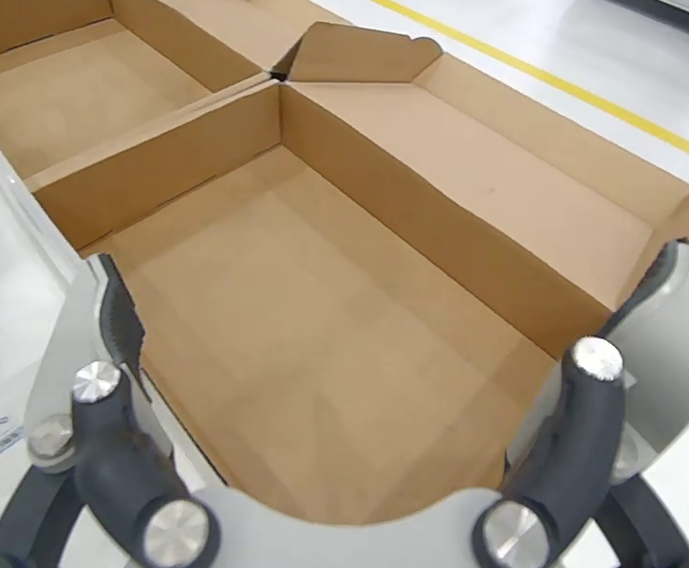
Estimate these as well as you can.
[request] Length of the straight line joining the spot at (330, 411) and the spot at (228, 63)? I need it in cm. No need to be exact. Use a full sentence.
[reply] The estimated distance from the spot at (228, 63) to the spot at (330, 411) is 34 cm.
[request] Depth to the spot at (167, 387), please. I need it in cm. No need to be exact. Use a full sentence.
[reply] The camera is separated from the spot at (167, 387) by 30 cm.
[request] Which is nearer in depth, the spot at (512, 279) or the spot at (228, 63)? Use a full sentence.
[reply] Of the spot at (512, 279) and the spot at (228, 63), nearest the camera position is the spot at (512, 279).
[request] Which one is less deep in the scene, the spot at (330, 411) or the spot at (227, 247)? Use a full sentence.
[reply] Of the spot at (330, 411) and the spot at (227, 247), nearest the camera position is the spot at (330, 411).
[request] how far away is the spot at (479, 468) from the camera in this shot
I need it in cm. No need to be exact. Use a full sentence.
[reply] Along the camera's viewing axis, the spot at (479, 468) is 28 cm out.
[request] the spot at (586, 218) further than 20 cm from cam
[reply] yes
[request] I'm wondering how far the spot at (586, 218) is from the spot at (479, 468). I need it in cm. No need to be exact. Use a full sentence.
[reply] A string stretched from the spot at (479, 468) to the spot at (586, 218) would measure 22 cm.
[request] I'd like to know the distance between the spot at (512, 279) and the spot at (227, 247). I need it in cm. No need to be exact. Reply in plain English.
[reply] Straight-line distance, the spot at (512, 279) to the spot at (227, 247): 22 cm.
